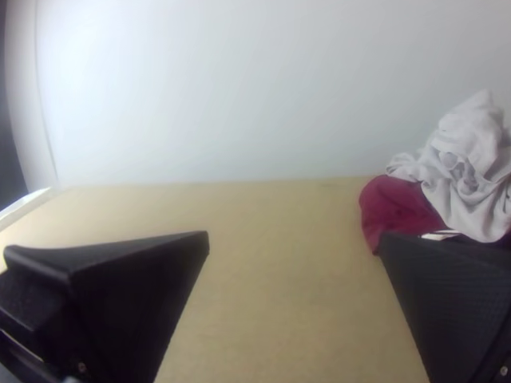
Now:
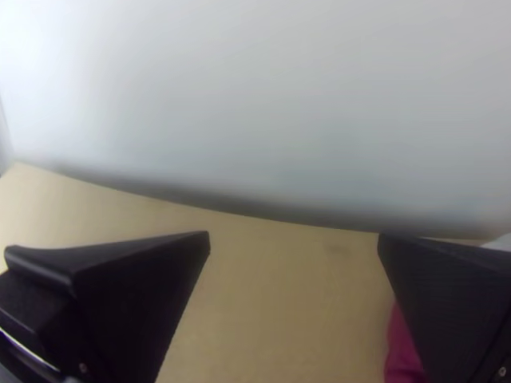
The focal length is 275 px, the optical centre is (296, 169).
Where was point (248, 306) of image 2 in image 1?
[261, 214]
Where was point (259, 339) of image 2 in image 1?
[267, 227]
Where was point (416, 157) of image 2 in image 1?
[381, 126]
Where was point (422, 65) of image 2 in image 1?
[363, 59]
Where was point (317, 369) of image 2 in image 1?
[310, 236]
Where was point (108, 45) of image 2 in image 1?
[159, 86]
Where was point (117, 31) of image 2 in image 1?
[165, 76]
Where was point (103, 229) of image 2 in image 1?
[155, 200]
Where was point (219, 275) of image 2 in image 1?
[242, 205]
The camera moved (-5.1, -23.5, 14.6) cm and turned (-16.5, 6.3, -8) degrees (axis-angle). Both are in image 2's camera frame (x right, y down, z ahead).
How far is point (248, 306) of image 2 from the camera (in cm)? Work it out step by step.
In image 1: (261, 214)
Lens distortion: too large to triangulate
Depth ≈ 30.3 cm
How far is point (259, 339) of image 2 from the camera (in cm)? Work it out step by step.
In image 1: (267, 227)
Lens distortion: too large to triangulate
Depth ≈ 26.7 cm
